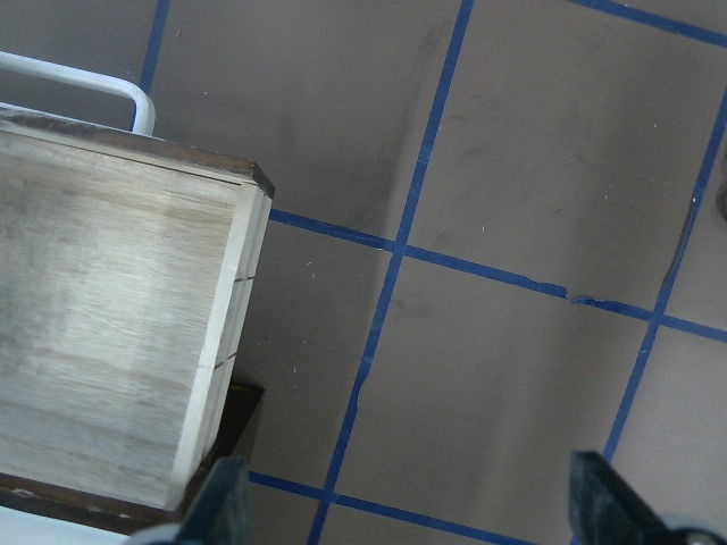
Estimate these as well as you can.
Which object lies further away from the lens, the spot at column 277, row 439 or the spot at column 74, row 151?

The spot at column 277, row 439

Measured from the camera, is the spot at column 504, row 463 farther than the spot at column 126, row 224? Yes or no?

Yes

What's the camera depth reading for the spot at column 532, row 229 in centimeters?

45.7 cm

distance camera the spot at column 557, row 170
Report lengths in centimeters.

45.1 cm

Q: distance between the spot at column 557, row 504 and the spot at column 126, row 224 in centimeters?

44.1 cm

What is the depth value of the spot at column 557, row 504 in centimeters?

49.0 cm

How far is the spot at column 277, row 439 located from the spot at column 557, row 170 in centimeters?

34.3 cm

